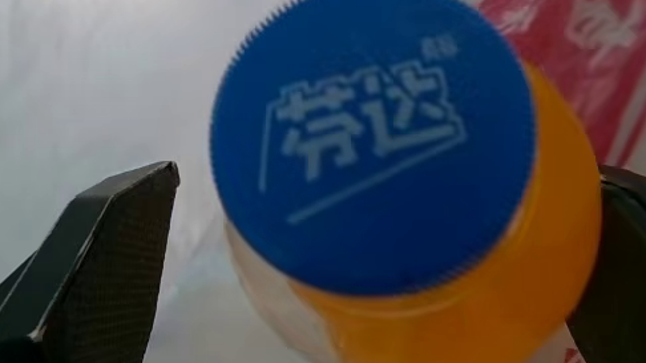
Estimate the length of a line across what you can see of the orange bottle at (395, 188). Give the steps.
Physical span ≈ 5.8 cm
Edges: (246, 39), (545, 338)
Span in the image = √((545 - 246)² + (338 - 39)²) = 423 px
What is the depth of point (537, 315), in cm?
7.1
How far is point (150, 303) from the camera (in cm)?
8.6
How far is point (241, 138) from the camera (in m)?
0.063
